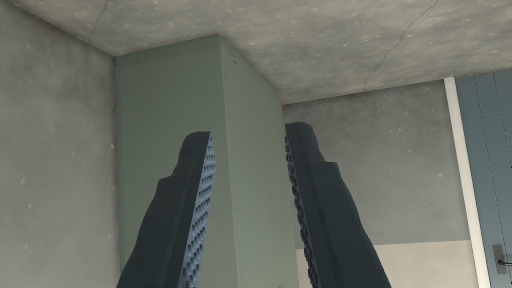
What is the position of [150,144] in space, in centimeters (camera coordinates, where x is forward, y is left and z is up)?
(144.4, 38.7, -0.2)

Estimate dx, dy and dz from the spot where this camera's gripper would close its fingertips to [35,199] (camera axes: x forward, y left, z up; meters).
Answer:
(0.943, 0.620, -0.156)

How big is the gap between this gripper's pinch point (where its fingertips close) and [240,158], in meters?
1.289

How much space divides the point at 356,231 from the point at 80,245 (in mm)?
1329

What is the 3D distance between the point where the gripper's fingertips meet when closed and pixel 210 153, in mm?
19

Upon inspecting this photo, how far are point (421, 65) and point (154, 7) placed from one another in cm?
137.8

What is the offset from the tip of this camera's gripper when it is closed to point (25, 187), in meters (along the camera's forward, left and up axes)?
(0.917, 0.633, -0.120)

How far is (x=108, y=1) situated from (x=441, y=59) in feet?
5.037

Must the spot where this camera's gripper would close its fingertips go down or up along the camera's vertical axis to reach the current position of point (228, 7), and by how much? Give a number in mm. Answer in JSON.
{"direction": "up", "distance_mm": 433}

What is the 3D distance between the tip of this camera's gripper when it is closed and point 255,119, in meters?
1.546

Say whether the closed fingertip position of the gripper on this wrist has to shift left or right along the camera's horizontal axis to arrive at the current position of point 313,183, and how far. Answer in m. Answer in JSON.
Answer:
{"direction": "right", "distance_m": 0.020}

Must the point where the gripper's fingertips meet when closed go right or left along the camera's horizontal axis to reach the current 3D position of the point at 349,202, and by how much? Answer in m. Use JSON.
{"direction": "right", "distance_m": 0.028}

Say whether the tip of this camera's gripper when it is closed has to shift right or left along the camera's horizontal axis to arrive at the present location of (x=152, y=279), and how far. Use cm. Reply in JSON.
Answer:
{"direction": "left", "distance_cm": 2.0}

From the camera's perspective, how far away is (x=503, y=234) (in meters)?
2.063

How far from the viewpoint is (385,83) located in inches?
88.12

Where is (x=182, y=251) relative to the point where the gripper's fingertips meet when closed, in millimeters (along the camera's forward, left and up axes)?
(-71, 15, -26)

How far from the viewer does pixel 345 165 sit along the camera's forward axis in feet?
7.711

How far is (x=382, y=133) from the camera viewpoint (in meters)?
2.309

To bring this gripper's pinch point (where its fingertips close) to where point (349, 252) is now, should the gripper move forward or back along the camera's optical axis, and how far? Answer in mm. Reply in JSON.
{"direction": "back", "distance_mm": 79}

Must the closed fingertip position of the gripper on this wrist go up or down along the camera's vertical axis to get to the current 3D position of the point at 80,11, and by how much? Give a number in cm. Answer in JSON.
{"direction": "up", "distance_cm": 40.3}
